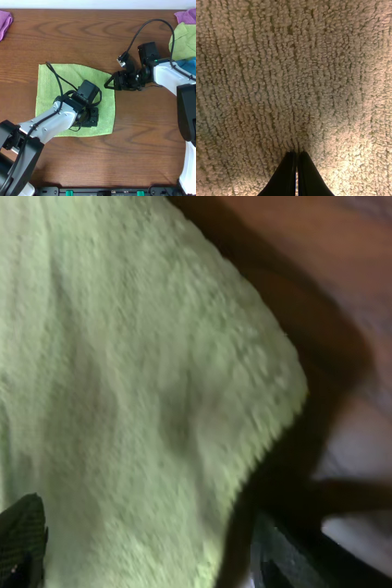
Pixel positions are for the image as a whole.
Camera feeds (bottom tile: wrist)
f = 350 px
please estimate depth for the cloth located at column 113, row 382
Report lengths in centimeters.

12.8 cm.

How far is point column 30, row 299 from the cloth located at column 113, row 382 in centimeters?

7.9 cm.

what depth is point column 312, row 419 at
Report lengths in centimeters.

8.7 cm.

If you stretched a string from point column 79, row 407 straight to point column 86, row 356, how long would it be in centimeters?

2.3 cm.

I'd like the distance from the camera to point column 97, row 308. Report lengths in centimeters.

13.1 cm.

